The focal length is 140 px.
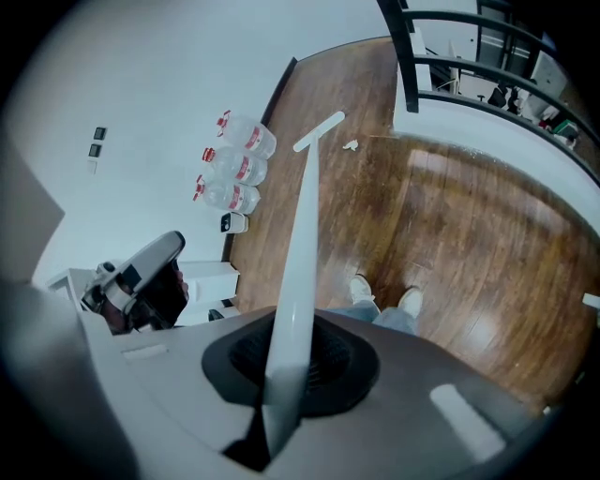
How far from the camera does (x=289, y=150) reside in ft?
3.443

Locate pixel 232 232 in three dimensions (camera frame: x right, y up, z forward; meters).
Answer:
(-0.591, 0.039, 1.234)

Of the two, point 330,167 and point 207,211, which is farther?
point 207,211

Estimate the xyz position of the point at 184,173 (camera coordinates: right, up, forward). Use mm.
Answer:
(-915, 510, 921)

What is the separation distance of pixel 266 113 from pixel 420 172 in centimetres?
150.9

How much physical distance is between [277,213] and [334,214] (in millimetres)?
471

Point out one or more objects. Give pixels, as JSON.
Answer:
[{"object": "broom", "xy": [305, 233]}]

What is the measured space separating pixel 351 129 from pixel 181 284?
1060 mm

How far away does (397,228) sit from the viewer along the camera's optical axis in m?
0.587

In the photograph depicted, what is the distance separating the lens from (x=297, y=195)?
0.966 metres

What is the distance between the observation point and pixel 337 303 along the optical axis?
29.37 inches

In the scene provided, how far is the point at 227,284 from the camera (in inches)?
50.70

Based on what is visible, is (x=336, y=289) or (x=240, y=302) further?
(x=240, y=302)

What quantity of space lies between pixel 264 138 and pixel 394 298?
1462 millimetres

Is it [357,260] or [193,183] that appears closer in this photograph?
[357,260]

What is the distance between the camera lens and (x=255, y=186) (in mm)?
1259

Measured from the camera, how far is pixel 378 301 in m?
0.615

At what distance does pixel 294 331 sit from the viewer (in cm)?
7.7
